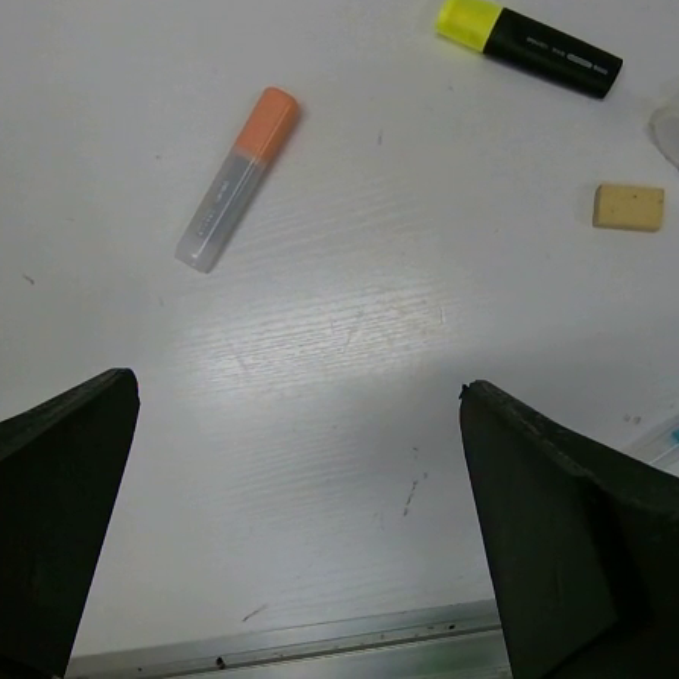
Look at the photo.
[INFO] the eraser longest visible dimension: 4cm
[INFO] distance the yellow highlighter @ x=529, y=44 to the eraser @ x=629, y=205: 10cm
